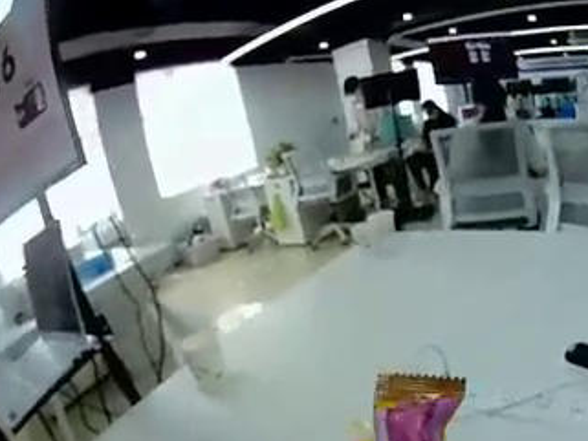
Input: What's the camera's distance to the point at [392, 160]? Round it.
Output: The z-distance from the camera to the point at [392, 160] is 4.1 metres.
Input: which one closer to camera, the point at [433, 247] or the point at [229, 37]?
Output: When the point at [433, 247] and the point at [229, 37] are compared by distance to the camera, the closer is the point at [433, 247].
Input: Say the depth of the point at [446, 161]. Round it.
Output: The point at [446, 161] appears at a camera distance of 1.9 metres.
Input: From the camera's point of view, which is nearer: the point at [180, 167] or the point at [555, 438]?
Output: Of the point at [180, 167] and the point at [555, 438], the one in front from the camera's view is the point at [555, 438].
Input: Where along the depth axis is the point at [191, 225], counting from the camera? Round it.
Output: The range from the camera to the point at [191, 225] is 5.2 metres.
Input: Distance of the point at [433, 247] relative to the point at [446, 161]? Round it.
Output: Taking depth into account, the point at [446, 161] and the point at [433, 247] are 1.2 metres apart.
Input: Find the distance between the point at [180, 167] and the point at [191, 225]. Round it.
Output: The vector from the point at [180, 167] to the point at [191, 225] has a length of 0.8 metres.
